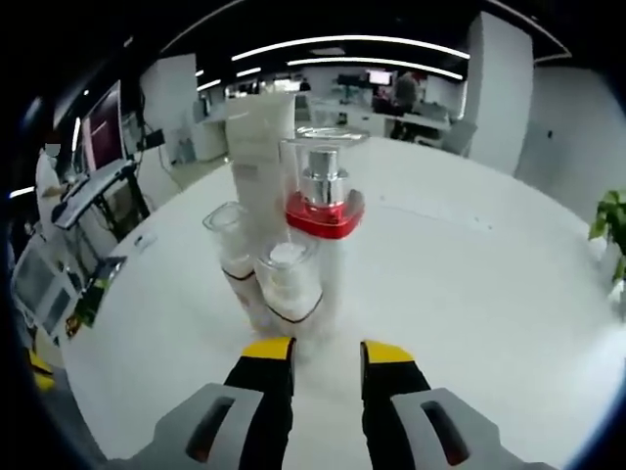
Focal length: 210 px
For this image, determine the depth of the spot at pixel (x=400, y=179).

0.450 m.

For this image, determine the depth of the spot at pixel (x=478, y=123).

1.566 m.

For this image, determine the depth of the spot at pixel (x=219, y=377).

0.143 m.

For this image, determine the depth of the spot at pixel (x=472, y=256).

0.259 m.

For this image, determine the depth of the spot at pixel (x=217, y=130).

2.577 m.

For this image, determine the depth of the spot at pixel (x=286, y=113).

0.084 m.

